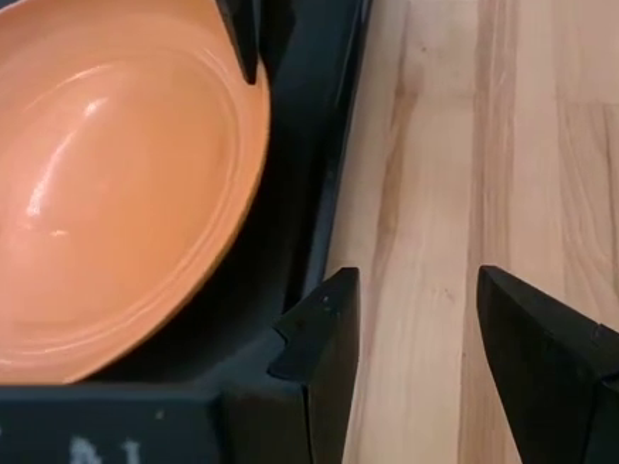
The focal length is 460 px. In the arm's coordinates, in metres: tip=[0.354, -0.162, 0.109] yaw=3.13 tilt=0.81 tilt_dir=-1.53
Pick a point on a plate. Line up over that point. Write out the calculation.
Plate: at (77, 167)
Spot straight below the gripper: (415, 362)
Error right in the picture ≈ -0.194 m
Error up in the picture ≈ 0.111 m
Picture right, in the arm's axes = (cos(yaw), sin(yaw)) = (cos(3.13), sin(3.13)) = (-1.000, 0.012)
Picture up, in the arm's axes = (-sin(yaw), cos(yaw)) = (-0.012, -1.000)
Move = error right · picture right + error up · picture up = -0.194 · (-1.000, 0.012) + 0.111 · (-0.012, -1.000) = (0.193, -0.113) m
Target = tip + move = (0.354, -0.162) + (0.193, -0.113) = (0.547, -0.275) m
Distance to move = √(0.193² + (-0.113)²) = 0.224 m
Lined up before moving (within 0.02 m)? 0.224 ≥ 0.02, so no
